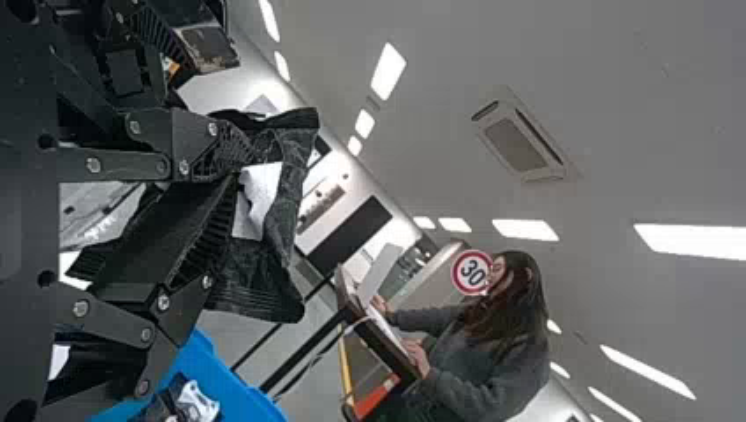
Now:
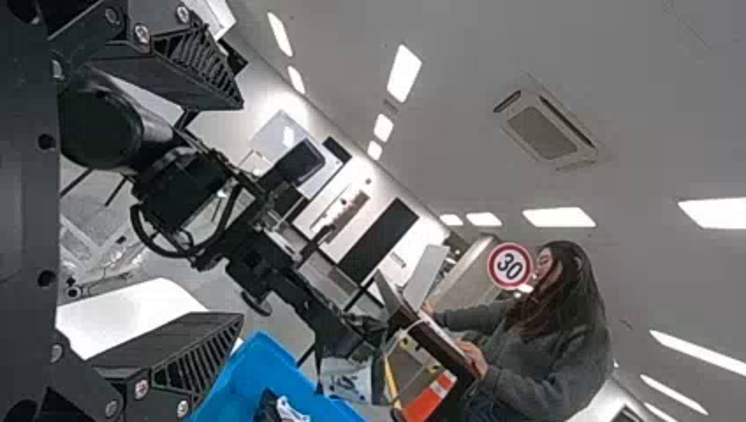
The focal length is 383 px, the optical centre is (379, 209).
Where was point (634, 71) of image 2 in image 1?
[604, 94]
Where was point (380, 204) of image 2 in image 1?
[356, 201]
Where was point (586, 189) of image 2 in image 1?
[553, 204]
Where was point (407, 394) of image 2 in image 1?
[360, 391]
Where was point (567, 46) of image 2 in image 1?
[544, 63]
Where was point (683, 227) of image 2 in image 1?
[636, 249]
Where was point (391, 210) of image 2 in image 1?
[366, 207]
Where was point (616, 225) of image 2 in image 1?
[578, 242]
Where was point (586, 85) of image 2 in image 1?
[560, 103]
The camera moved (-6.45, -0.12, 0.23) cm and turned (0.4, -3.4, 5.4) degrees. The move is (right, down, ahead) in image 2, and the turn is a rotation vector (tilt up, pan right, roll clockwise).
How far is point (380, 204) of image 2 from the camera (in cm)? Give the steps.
Match in image 1: (356, 201)
Lens distortion: small
With the camera's turn undone = (356, 201) rotated by (-0.4, 3.4, -5.4) degrees = (378, 205)
Parallax in x = 378 − 380 = -2 px, too small to triangulate
Depth ≈ 675.1 cm
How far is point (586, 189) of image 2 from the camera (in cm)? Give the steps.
Match in image 1: (553, 204)
Lens distortion: small
With the camera's turn undone = (553, 204) rotated by (-0.4, 3.4, -5.4) degrees = (580, 189)
Parallax in x = 580 − 586 = -6 px, too small to triangulate
Depth ≈ 343.9 cm
